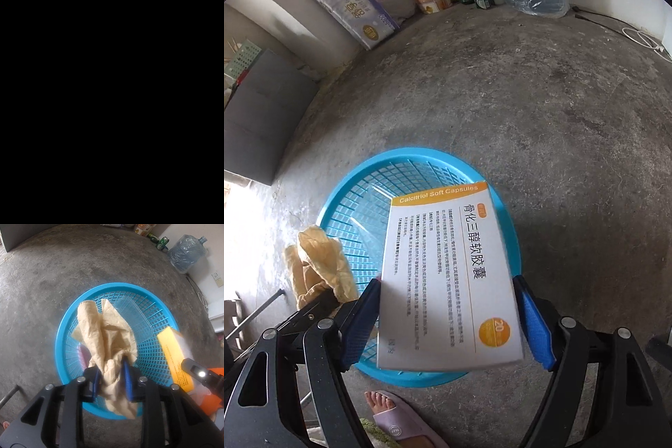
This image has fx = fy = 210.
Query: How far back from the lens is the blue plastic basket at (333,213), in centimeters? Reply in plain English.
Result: Close to 25.0 cm.
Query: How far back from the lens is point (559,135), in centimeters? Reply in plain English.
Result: Close to 37.4 cm.
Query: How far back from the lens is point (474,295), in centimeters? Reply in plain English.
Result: Close to 9.4 cm.
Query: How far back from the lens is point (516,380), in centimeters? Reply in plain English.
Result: Close to 31.2 cm.
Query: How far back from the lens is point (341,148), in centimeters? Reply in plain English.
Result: Close to 57.9 cm.
